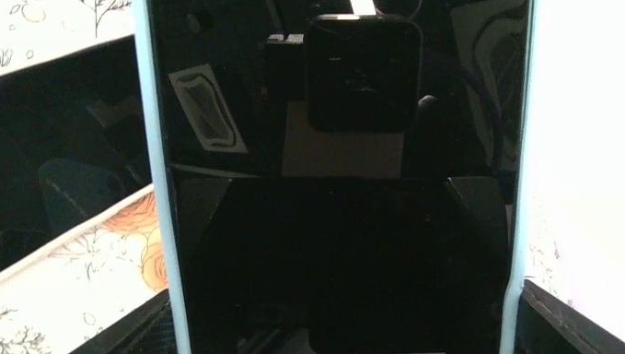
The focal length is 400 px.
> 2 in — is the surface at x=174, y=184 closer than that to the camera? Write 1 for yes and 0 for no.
0
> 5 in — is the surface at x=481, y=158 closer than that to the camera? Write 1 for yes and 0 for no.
1
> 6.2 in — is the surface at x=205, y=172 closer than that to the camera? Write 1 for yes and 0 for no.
1
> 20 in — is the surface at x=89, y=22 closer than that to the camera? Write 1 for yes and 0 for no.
1
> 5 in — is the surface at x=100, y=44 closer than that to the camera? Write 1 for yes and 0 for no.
0
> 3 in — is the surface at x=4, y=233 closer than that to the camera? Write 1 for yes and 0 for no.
0
